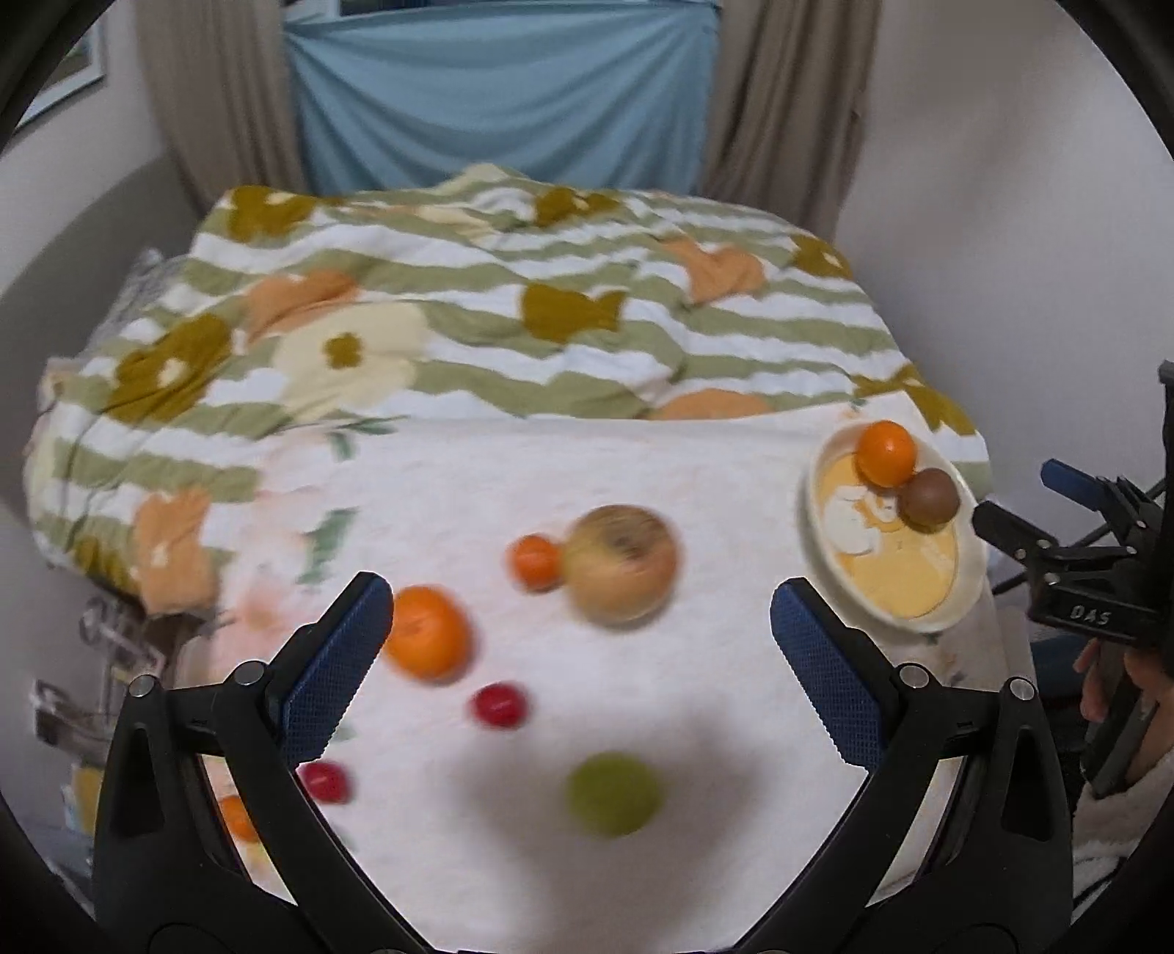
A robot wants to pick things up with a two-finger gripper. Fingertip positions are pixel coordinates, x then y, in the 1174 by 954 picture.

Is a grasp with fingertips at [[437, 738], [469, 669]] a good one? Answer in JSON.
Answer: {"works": false, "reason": "misses"}

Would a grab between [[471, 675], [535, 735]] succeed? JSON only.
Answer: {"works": true}

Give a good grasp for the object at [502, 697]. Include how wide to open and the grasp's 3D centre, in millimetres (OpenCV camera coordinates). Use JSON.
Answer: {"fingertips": [[481, 740], [519, 671]], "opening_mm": 51, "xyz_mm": [-50, 154, 237]}

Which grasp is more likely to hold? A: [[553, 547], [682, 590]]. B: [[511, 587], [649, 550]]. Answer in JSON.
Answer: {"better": "A", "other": "finger_hits_object"}

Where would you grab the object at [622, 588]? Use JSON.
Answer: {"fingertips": [[548, 547], [688, 586]]}

